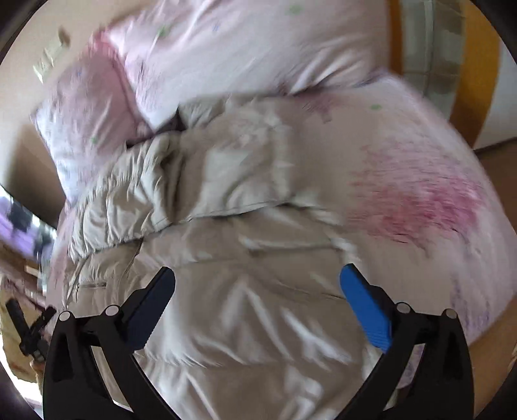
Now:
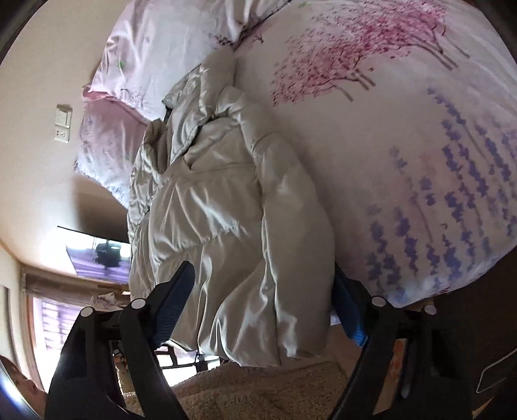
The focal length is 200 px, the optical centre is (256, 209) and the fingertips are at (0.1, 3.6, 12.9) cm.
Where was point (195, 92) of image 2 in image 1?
[264, 149]
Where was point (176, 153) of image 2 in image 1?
[210, 212]
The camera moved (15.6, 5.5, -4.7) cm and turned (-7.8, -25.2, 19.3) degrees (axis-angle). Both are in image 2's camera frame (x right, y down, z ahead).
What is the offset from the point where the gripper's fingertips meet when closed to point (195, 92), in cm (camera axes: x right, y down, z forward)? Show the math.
Same point in image 1: (264, 149)
Lens distortion: too large to triangulate
Depth ≈ 23.8 cm
Right of the camera ≈ -8.7 cm
Down from the camera ≈ -16.6 cm
Offset = (right, down, depth) − fingertips = (-8.7, -16.6, 23.8) − (0.1, 3.6, 12.9) = (-8.8, -20.2, 10.9) cm
Would the fingertips close on that exact spot? no
